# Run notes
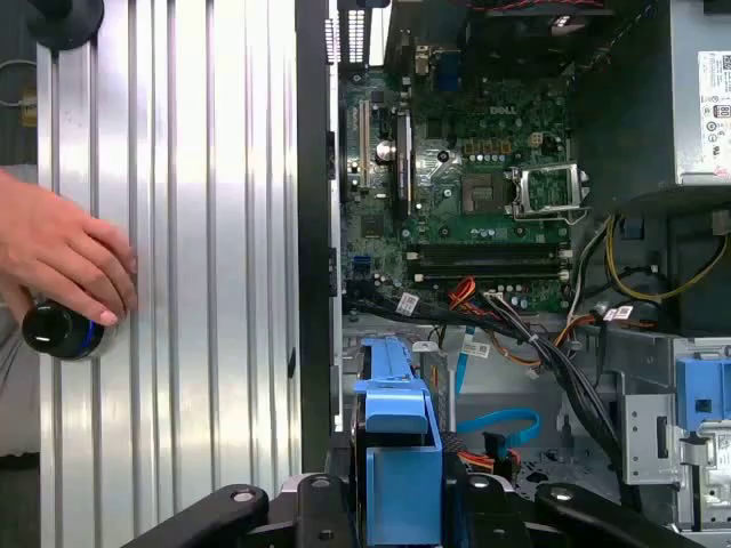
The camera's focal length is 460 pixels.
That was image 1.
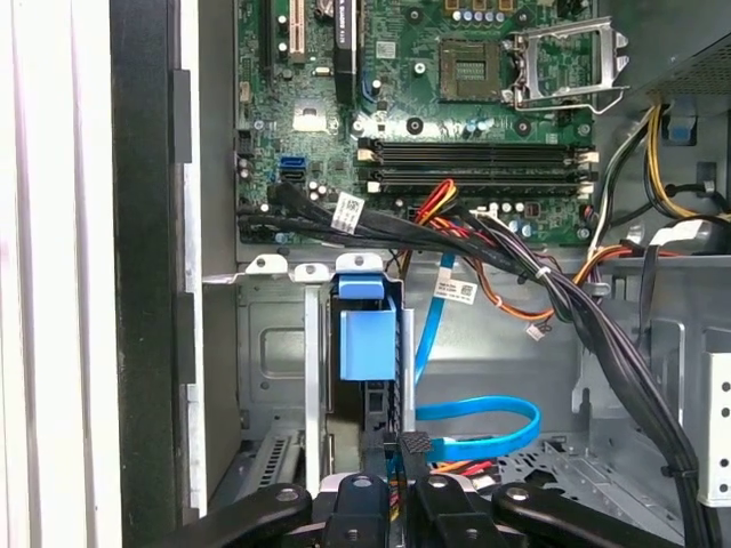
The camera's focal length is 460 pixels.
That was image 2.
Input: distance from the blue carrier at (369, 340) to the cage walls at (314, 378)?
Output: Approx. 1.0 in.
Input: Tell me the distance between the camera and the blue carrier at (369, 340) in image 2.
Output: Approx. 6.7 in.
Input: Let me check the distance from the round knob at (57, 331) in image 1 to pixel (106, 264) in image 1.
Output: Approx. 2.9 in.
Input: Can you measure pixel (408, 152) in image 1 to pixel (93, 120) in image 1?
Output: Approx. 13.0 in.
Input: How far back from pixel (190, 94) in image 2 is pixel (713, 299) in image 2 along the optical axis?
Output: Approx. 2.3 in.
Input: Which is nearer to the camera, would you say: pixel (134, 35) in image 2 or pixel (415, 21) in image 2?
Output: Pixel (134, 35) in image 2.
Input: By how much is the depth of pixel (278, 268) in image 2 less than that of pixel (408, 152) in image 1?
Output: 8.3 in.
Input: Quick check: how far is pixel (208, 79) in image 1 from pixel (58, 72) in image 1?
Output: Approx. 6.1 in.
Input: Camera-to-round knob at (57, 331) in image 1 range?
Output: Approx. 15.9 in.
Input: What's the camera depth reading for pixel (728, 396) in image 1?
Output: Approx. 11.5 in.
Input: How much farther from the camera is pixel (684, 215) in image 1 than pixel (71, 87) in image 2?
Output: 4.8 in.
